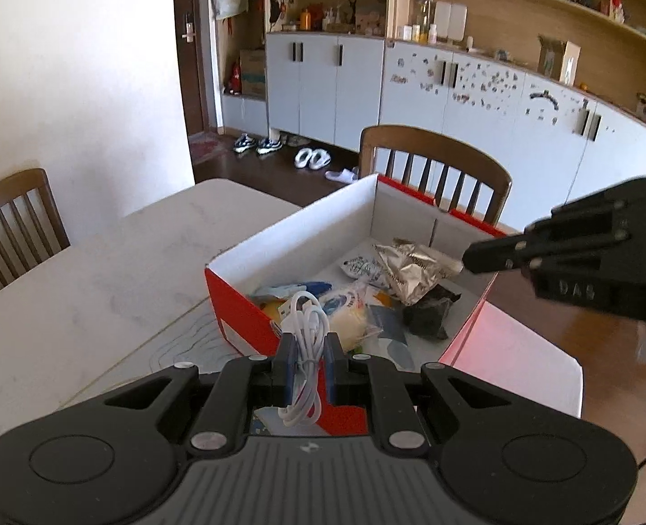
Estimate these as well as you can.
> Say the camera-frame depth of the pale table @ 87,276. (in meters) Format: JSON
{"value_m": 0.420}
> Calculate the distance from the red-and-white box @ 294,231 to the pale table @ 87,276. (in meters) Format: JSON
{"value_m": 0.330}
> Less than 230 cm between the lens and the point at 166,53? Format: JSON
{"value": true}
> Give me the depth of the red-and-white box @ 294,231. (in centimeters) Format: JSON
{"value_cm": 37.2}
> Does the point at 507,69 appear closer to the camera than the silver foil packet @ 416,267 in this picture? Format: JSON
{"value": false}
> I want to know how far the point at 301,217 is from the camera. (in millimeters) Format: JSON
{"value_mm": 370}
